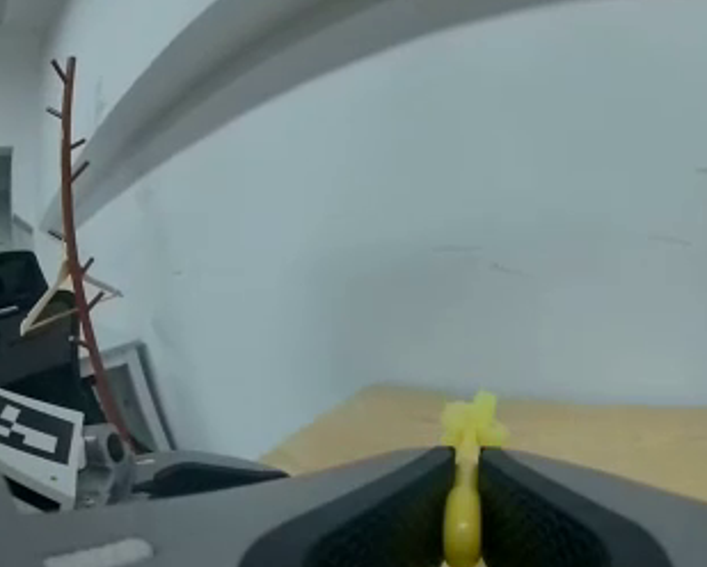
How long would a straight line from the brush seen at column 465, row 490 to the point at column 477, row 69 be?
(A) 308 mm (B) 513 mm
B

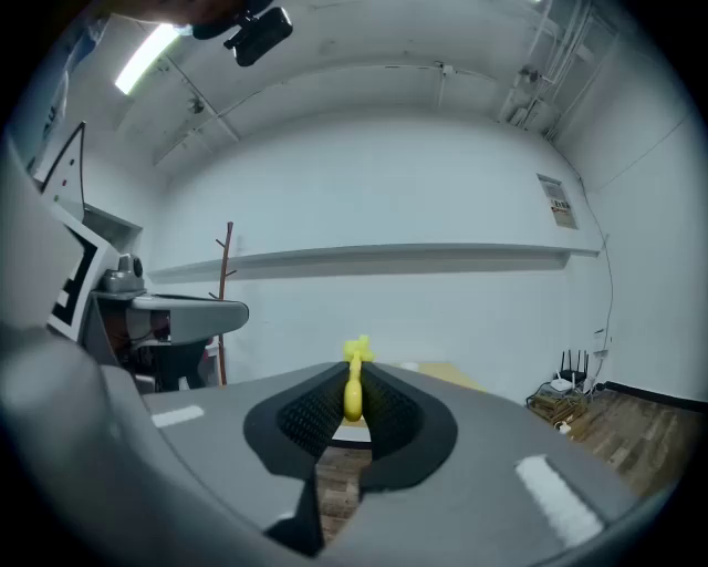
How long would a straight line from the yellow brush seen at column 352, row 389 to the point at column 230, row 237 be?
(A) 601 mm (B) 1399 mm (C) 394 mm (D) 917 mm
B

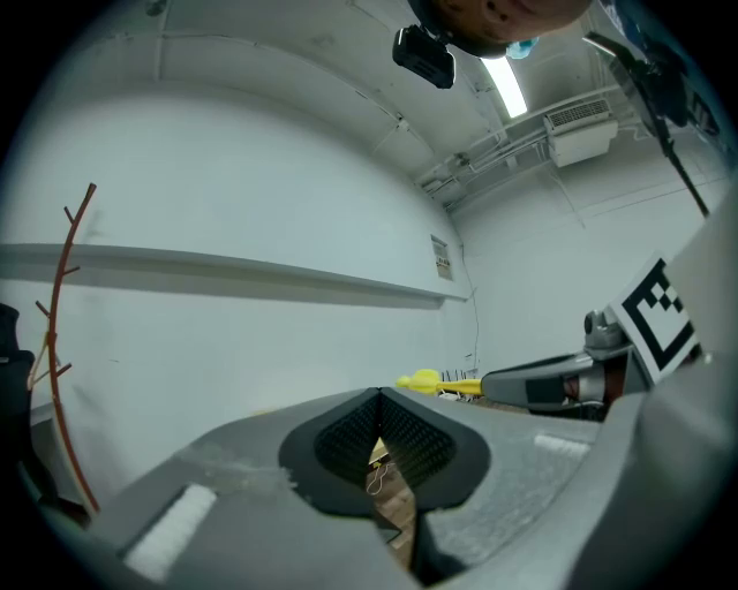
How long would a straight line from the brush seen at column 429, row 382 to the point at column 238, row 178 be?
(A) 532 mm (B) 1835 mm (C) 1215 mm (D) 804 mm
C

